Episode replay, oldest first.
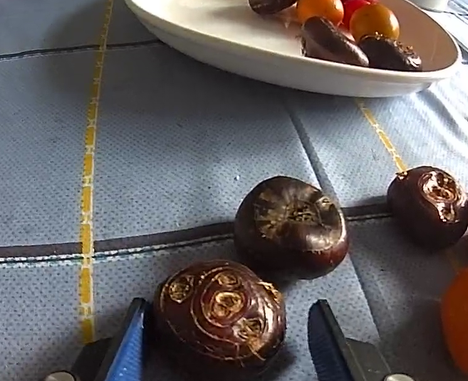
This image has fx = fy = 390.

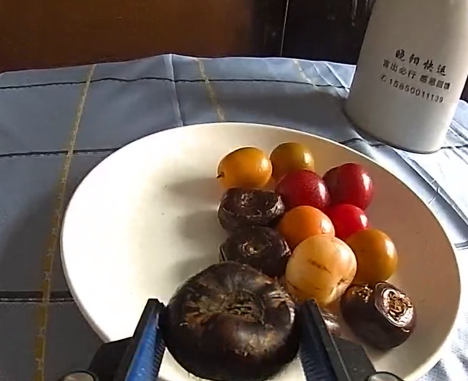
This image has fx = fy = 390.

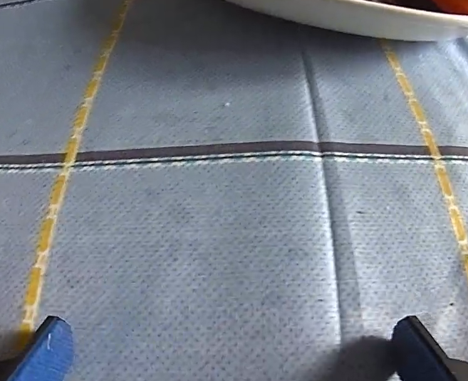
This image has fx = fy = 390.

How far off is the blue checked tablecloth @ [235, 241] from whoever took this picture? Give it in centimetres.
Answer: 13.0cm
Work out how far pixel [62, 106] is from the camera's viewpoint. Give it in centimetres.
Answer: 17.2cm
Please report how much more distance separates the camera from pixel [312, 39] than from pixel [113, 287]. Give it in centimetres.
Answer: 8.3cm
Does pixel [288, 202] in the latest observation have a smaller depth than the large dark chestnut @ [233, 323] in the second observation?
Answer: no
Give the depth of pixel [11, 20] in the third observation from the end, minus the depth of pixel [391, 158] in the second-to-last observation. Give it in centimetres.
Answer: -12.3cm
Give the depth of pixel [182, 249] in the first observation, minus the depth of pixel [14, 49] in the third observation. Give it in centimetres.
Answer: -6.2cm
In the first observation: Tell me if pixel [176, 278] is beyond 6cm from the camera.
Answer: yes
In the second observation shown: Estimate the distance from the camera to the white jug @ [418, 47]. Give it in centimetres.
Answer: 36.6cm
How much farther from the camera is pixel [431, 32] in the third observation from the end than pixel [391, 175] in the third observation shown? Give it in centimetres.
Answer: 13.0cm
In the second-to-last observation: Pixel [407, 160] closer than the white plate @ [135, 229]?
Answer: no
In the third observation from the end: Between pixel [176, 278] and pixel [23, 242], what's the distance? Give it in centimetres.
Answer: 7.1cm
